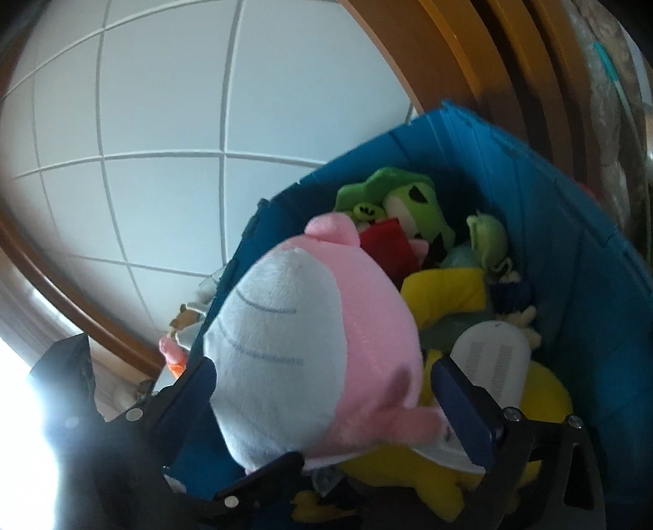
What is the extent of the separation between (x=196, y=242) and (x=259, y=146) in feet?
1.185

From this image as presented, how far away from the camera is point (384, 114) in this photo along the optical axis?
1.665ft

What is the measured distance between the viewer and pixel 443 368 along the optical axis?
9.7cm

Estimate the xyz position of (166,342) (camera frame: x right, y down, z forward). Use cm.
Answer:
(-54.9, 25.8, 74.3)

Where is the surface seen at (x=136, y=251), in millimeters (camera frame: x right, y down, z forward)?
(-665, -60, 738)

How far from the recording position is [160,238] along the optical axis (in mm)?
714

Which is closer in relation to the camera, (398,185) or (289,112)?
(398,185)

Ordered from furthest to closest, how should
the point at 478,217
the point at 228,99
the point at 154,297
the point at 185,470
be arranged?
1. the point at 154,297
2. the point at 228,99
3. the point at 478,217
4. the point at 185,470

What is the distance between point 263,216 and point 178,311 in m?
0.739

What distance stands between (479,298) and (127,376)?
170.9cm

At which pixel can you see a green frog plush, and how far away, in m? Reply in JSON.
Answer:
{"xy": [409, 204], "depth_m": 0.380}

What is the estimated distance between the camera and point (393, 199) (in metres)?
0.396

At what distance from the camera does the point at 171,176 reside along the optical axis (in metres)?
0.587

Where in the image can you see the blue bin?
(583, 229)

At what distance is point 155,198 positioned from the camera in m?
0.624

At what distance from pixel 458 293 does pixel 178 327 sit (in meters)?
0.860

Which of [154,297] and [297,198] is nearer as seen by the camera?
[297,198]

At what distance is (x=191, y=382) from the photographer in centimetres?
8.6

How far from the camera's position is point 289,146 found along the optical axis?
0.561m
